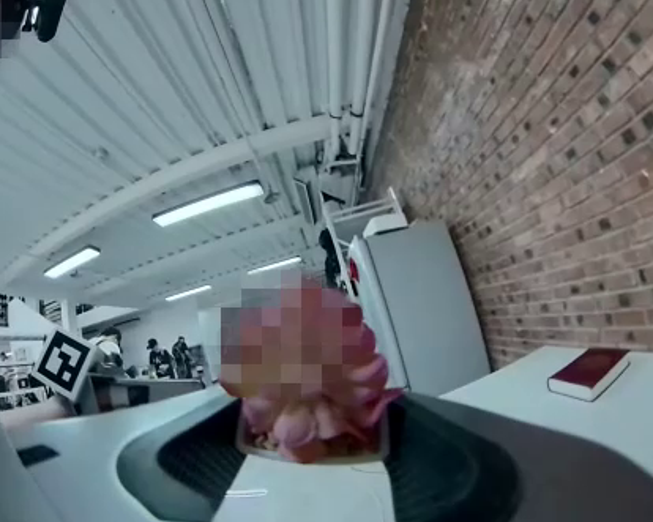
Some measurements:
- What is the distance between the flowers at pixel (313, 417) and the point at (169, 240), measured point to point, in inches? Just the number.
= 163.8
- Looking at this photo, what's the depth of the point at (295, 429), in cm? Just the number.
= 7.0
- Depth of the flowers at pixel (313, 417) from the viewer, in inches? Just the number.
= 2.9
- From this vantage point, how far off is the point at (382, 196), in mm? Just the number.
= 2438
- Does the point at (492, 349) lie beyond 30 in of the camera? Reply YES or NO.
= YES
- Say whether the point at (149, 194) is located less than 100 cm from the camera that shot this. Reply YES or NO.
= NO
